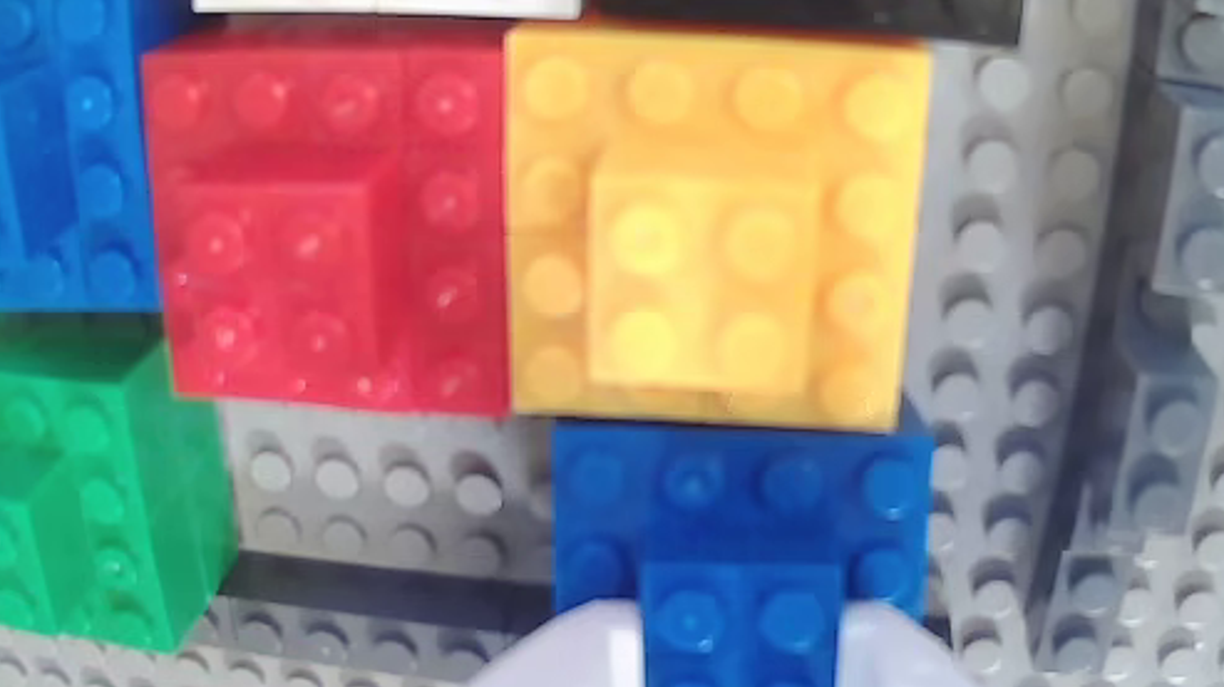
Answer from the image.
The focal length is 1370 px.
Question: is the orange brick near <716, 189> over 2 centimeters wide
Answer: yes

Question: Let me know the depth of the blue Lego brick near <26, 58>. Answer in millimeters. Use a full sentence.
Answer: Seen from the camera, the blue Lego brick near <26, 58> lies at a depth of 103 millimeters.

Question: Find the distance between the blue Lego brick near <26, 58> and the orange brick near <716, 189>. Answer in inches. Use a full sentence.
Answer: Between the blue Lego brick near <26, 58> and the orange brick near <716, 189>, the distance is 2.5 inches.

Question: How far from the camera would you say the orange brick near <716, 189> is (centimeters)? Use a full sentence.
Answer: The orange brick near <716, 189> sits 9.7 centimeters from the camera.

